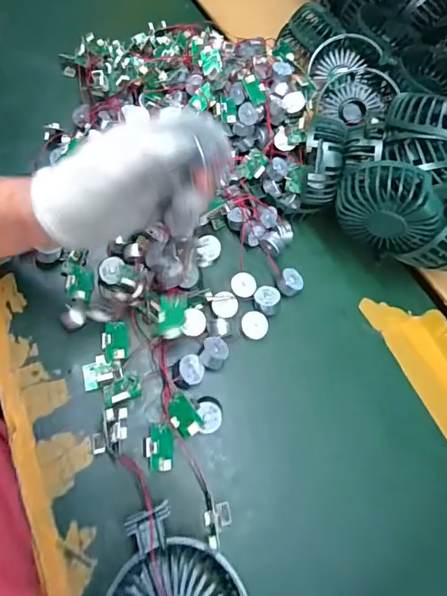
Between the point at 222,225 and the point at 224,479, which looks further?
the point at 222,225

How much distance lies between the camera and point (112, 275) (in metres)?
0.382

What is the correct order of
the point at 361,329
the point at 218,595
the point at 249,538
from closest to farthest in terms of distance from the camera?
the point at 218,595
the point at 249,538
the point at 361,329

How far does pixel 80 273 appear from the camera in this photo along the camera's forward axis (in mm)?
393

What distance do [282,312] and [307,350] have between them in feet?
0.126

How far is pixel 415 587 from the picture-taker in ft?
1.251

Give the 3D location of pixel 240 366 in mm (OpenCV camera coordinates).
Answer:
(14, 49, 400)

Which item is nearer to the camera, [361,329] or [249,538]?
[249,538]

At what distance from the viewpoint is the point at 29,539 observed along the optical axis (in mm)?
344

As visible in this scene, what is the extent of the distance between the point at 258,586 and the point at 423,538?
132 mm

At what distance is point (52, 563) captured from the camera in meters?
0.339

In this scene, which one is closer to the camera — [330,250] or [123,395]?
[123,395]

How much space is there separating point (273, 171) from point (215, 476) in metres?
0.267

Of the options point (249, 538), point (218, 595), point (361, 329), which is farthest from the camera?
point (361, 329)

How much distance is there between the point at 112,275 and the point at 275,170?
0.625 feet

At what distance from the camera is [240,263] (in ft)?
1.376

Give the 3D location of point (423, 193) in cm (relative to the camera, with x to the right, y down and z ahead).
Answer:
(16.1, -8.9, 32.9)

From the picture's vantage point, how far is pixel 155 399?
375mm

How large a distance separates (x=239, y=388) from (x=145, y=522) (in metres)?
0.119

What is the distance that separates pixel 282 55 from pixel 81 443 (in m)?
0.425

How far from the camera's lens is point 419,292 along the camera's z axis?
0.437 m

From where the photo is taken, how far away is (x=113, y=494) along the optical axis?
356 mm

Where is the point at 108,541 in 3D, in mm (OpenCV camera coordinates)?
(-81, 155, 349)
